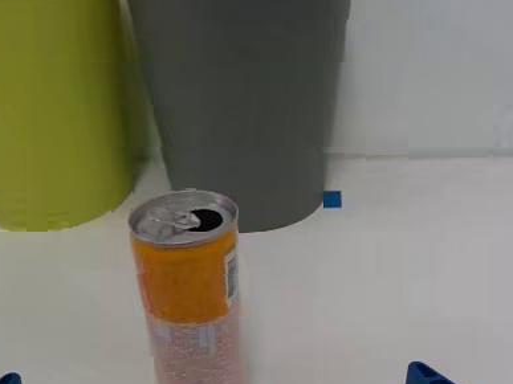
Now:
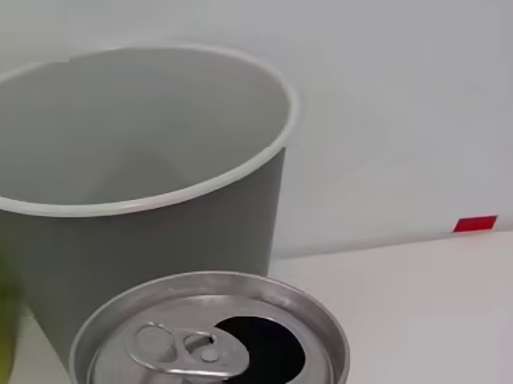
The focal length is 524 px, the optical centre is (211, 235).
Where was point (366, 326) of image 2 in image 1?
[423, 198]
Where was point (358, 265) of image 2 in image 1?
[428, 167]
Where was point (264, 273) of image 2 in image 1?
[329, 99]
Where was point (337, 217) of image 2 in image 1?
[413, 125]
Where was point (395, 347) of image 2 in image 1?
[446, 211]
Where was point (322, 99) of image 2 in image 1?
[402, 6]
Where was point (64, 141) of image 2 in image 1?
hidden
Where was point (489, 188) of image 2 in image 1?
out of view
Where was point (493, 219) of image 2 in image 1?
out of view
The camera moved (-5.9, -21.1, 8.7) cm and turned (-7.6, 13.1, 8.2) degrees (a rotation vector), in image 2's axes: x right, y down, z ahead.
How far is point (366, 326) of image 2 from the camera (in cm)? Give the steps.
Match in image 1: (423, 198)
Lens distortion: small
Corrected for the turn = (423, 198) rotated by (7.6, -13.1, -8.2) degrees = (285, 111)
Parallax in y = 111 - 326 = -215 px
Pixels from centre = 111 - 235 = -124 px
Depth = (focal length × move down - pixels from centre × move ahead) / parallax = (524 × (-21.1) - (-124) × 8.7) / (-215) = (-11056.4 - (-1078.8)) / (-215) = -9977.6 / (-215) = 46.4 cm
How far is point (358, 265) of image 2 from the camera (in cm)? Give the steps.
Match in image 1: (428, 167)
Lens distortion: small
Corrected for the turn = (428, 167) rotated by (7.6, -13.1, -8.2) degrees = (286, 80)
Parallax in y = 80 - 265 = -185 px
Pixels from centre = 80 - 235 = -155 px
Depth = (focal length × move down - pixels from centre × move ahead) / parallax = (524 × (-21.1) - (-155) × 8.7) / (-185) = (-11056.4 - (-1348.5)) / (-185) = -9707.9 / (-185) = 52.5 cm
